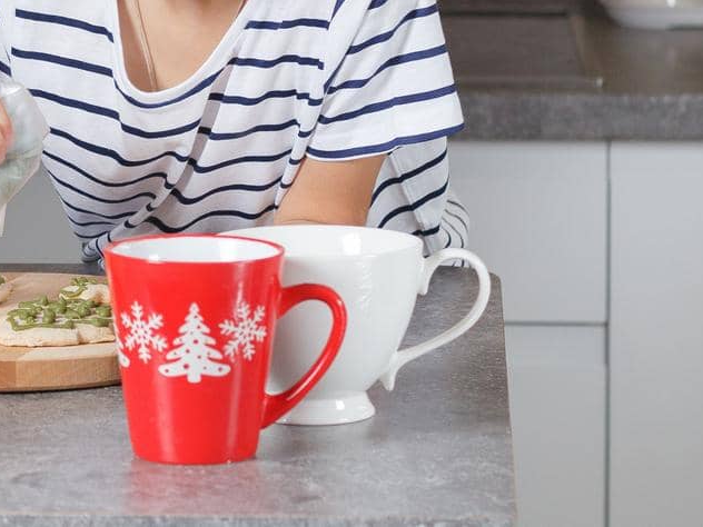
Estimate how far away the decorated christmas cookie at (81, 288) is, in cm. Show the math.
Edges: (59, 290), (110, 298)
True span ≈ 2.6 cm
Span in the image = √((110 - 59)² + (298 - 290)²) = 52 px
Focal length ≈ 3480 px
Distance from the camera = focal length × true span / span in the image = 3480 × 2.6 / 52 = 174.0 cm
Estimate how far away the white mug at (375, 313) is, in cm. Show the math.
Edges: (227, 232), (490, 294)
True span ≈ 12.5 cm
Span in the image = √((490 - 227)² + (294 - 232)²) = 270 px
Distance from the camera = focal length × true span / span in the image = 3480 × 12.5 / 270 = 161.1 cm
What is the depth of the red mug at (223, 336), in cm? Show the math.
Edges: (113, 322), (348, 322)
True span ≈ 10.5 cm
Span in the image = 348 - 113 = 235 px
Distance from the camera = focal length × true span / span in the image = 3480 × 10.5 / 235 = 155.5 cm
